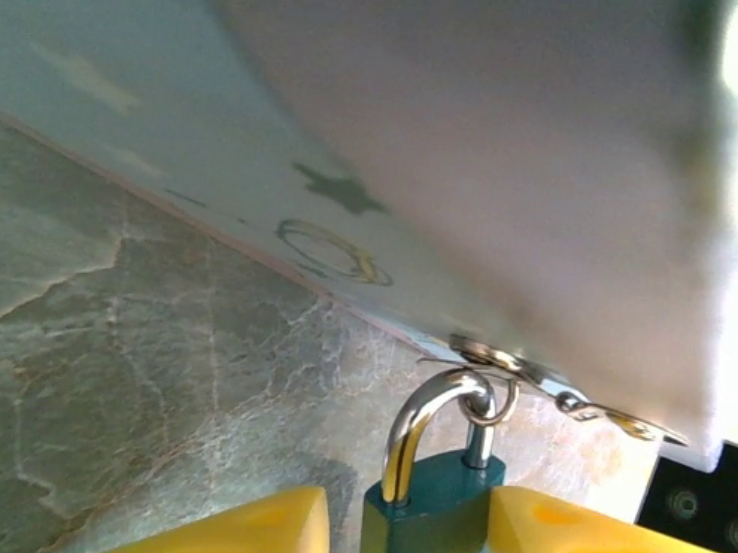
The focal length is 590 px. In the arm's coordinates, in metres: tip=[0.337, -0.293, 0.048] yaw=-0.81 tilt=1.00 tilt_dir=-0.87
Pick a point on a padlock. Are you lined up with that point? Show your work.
Padlock: at (430, 549)
Going straight down, the gripper lands at: (407, 513)
Offset right in the image ≈ -0.001 m
Offset up in the image ≈ -0.004 m
Image right, in the arm's axes = (cos(yaw), sin(yaw)) = (cos(-0.81), sin(-0.81)) = (0.689, -0.724)
Image up, in the arm's axes = (-sin(yaw), cos(yaw)) = (0.724, 0.689)
Move = offset right × image right + offset up × image up = -0.001 × (0.689, -0.724) + (-0.004) × (0.724, 0.689) = (-0.004, -0.002) m
Goal = tip + move = (0.337, -0.293) + (-0.004, -0.002) = (0.333, -0.295) m
Length of the move = √((-0.004)² + (-0.002)²) = 0.004 m
Lined up (within 0.02 m)? 0.004 < 0.02, so yes
